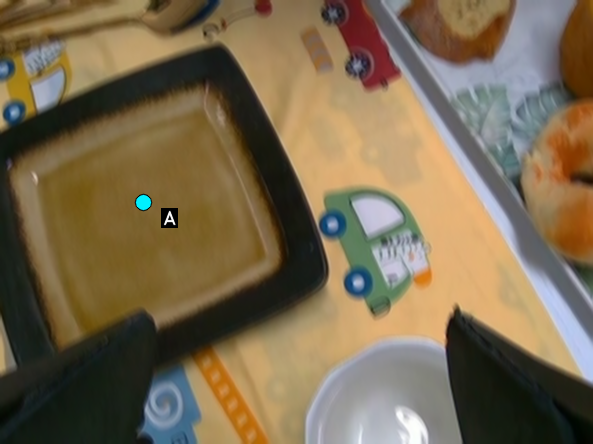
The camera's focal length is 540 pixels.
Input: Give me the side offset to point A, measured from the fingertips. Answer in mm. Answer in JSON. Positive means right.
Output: {"right_mm": -115}
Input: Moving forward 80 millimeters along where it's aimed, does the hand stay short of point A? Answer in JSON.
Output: {"estimate": true}
